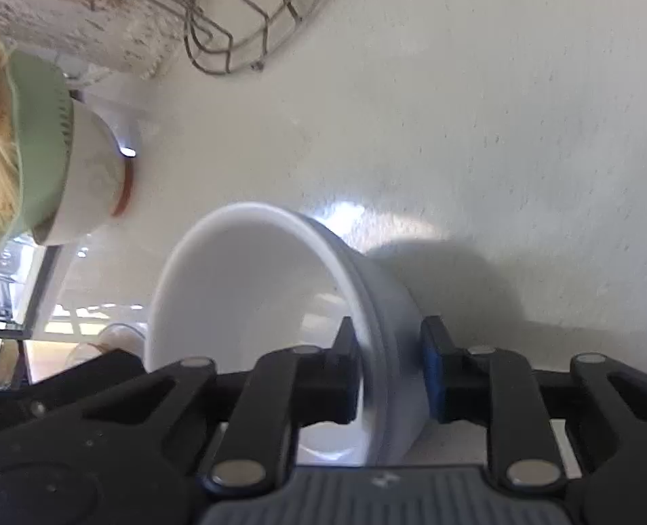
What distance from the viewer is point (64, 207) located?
320mm

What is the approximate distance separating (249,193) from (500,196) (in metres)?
0.145

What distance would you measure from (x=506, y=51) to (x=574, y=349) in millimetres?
113

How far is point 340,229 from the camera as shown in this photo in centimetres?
22.2

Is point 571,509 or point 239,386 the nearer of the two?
point 571,509

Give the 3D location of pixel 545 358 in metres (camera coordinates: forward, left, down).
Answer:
(0.155, -0.073, 0.034)

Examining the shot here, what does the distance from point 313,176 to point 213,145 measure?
0.314ft

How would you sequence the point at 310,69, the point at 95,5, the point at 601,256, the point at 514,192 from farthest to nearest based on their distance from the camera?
the point at 95,5, the point at 310,69, the point at 514,192, the point at 601,256

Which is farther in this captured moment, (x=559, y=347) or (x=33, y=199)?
(x=33, y=199)

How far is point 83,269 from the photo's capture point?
44.8 centimetres

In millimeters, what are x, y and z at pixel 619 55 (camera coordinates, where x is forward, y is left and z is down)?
(139, -100, -70)

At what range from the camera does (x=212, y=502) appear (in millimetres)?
57

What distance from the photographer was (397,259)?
200 millimetres

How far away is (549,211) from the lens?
0.157 m

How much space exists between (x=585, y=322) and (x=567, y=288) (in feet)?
0.043

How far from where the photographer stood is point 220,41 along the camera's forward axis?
307mm

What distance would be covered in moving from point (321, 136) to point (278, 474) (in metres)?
0.195

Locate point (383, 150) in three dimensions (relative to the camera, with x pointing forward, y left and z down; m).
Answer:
(0.208, -0.025, -0.048)

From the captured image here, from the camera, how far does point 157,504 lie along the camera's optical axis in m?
0.053

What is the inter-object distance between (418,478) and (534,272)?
12.2 cm

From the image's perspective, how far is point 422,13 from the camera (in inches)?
7.80

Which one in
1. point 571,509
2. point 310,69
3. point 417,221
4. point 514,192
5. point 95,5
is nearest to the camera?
point 571,509

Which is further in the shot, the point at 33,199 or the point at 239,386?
the point at 33,199
